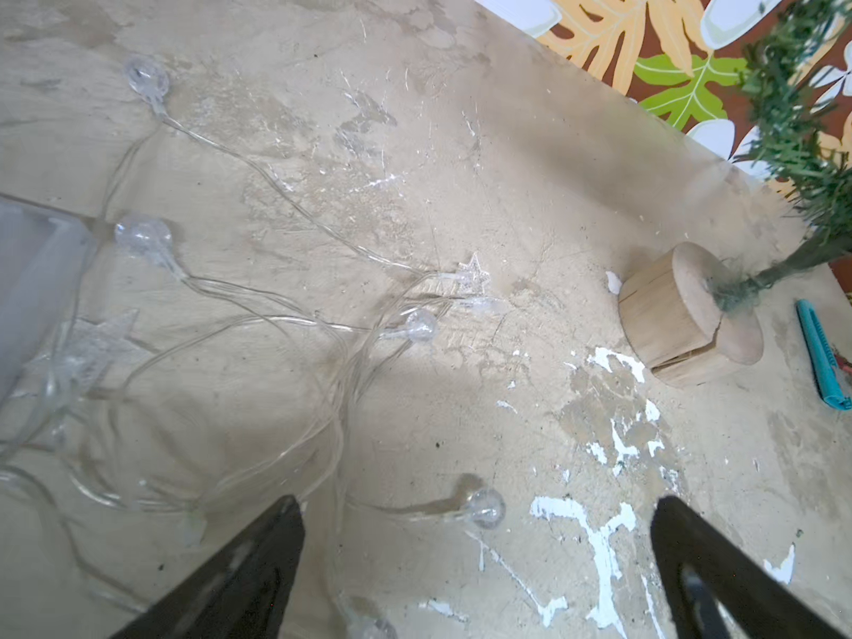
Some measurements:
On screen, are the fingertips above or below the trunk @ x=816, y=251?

Below

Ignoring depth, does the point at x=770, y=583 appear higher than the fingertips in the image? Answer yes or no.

No

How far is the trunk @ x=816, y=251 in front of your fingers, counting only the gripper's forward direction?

Roughly 13.7 centimetres

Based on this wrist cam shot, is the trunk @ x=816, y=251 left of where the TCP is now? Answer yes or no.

No

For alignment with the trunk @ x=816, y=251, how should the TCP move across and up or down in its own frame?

19.5 centimetres to the right, 2.6 centimetres up

